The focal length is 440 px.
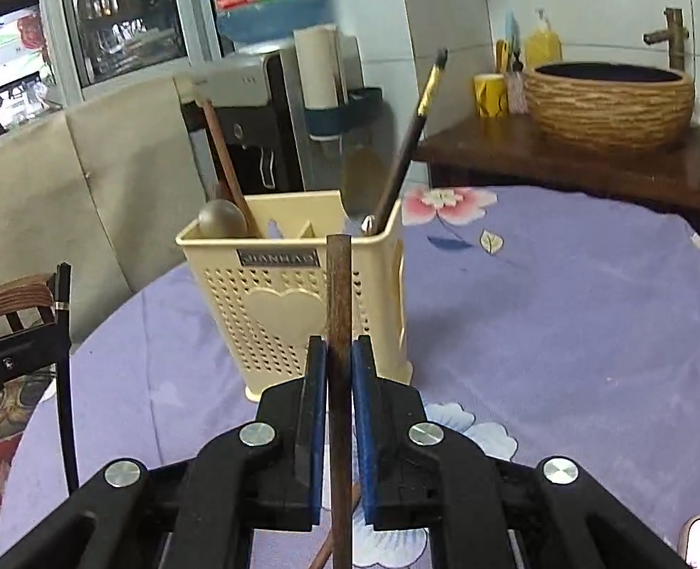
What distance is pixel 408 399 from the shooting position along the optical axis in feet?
0.318

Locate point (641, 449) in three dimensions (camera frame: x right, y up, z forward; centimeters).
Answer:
(19.8, -11.8, 23.5)

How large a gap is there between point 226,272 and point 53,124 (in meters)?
0.844

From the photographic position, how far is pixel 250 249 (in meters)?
0.257

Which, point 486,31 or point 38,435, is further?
point 486,31

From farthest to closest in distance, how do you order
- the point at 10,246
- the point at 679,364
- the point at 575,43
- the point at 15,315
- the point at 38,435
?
the point at 575,43
the point at 10,246
the point at 15,315
the point at 38,435
the point at 679,364

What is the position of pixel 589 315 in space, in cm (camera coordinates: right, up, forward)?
(21.9, -3.3, 36.0)

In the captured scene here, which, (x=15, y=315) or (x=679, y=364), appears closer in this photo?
(x=679, y=364)

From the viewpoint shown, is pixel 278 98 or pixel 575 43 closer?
pixel 278 98

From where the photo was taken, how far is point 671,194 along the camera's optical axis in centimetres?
56.4

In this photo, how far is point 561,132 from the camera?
719 mm

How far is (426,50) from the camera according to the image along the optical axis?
875 mm

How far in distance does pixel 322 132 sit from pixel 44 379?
69.9cm

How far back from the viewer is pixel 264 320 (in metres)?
0.290

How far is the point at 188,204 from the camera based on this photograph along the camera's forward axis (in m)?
1.097

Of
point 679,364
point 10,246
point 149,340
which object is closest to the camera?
point 679,364

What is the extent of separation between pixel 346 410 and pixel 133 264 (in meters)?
1.068

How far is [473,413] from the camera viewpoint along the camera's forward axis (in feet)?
1.002

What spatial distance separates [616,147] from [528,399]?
58.7cm

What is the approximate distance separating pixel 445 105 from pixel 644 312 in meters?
0.786

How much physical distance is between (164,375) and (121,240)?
0.741 m

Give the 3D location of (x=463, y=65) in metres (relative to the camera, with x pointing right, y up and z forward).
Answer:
(0.295, 0.548, 0.985)

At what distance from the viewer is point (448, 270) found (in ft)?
1.543
